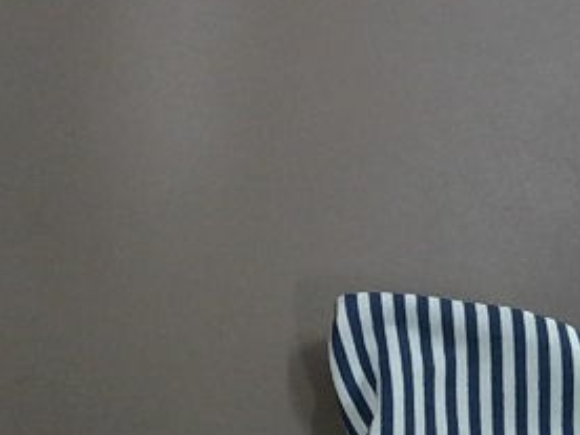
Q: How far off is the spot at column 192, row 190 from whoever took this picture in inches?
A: 11.3 in.
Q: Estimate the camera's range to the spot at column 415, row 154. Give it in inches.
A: 12.3 in.
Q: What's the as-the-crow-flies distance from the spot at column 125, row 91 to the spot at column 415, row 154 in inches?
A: 3.6 in.
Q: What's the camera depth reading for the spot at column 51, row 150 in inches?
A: 11.2 in.
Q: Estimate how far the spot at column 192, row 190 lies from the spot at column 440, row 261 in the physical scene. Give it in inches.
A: 3.0 in.
